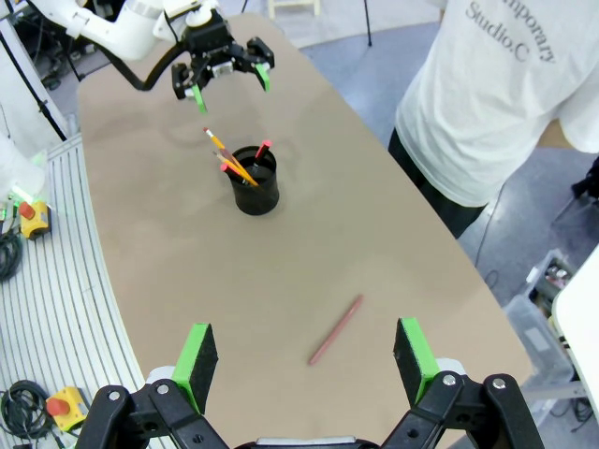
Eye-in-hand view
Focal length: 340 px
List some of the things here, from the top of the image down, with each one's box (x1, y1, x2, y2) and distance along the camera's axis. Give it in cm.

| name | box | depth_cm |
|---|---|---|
| red marker | [254, 140, 272, 166] | 53.5 |
| black pencil cup | [227, 146, 279, 215] | 57.0 |
| red marker | [220, 163, 247, 184] | 53.3 |
| red pencil | [308, 294, 364, 366] | 52.6 |
| clear plastic bin | [504, 296, 575, 426] | 126.5 |

